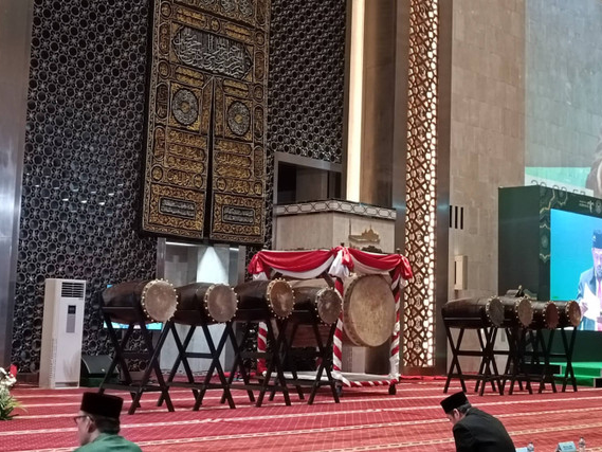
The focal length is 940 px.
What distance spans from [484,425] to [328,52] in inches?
372

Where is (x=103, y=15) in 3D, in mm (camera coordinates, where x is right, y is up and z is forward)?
(-2166, 2305, 10290)

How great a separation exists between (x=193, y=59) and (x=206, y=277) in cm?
266

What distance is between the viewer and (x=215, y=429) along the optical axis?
609cm

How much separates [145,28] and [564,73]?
8.69 m

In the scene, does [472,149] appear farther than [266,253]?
Yes

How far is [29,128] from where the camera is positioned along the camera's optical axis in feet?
31.1

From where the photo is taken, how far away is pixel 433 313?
1338cm

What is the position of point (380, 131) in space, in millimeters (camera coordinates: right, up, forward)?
(1095, 1299, 12968)

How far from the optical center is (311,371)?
38.4 ft

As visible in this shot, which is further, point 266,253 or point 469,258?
point 469,258

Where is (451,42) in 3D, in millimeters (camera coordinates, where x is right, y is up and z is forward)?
(2243, 2733, 14030)

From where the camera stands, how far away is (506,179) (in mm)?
14881

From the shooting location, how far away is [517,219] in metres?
14.2

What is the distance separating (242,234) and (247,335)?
2531 millimetres

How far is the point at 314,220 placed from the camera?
444 inches

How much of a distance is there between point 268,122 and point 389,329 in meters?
3.34

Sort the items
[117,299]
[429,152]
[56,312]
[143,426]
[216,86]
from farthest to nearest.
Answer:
[429,152] > [216,86] > [56,312] > [117,299] > [143,426]

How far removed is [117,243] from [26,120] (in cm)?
164

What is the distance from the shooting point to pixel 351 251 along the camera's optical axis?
934 centimetres

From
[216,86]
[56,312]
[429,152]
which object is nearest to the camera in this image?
[56,312]

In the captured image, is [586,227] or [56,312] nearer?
[56,312]

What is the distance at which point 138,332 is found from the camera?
33.5 ft
